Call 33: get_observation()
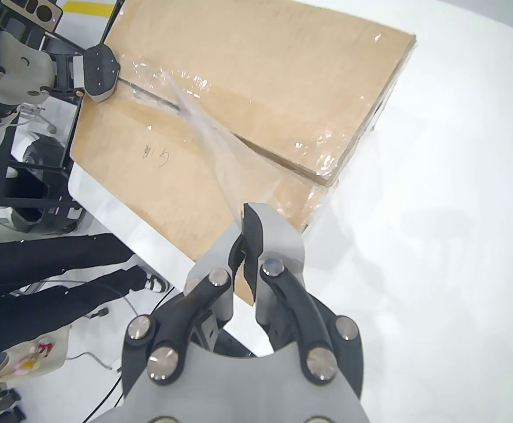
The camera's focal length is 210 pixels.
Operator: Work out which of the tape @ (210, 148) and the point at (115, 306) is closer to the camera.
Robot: the tape @ (210, 148)
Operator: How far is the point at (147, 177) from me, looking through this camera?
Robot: 22.3 cm
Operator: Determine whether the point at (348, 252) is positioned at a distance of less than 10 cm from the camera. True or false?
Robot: false
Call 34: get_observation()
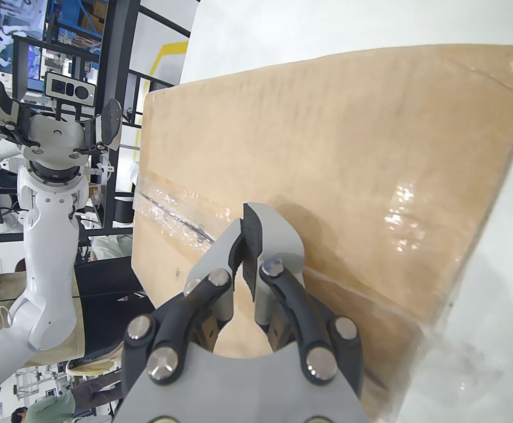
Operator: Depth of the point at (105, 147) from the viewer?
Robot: 26.4 cm
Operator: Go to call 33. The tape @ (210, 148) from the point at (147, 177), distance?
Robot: 8.2 cm
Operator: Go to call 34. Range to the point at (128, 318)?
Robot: 73.0 cm
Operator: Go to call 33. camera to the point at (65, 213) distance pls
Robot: 116.0 cm
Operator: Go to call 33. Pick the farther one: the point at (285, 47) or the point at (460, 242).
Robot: the point at (460, 242)
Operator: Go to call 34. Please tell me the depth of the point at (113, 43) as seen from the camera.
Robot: 60.3 cm
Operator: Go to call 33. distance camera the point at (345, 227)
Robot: 31.0 cm
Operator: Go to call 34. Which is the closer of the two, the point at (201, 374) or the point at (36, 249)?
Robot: the point at (201, 374)
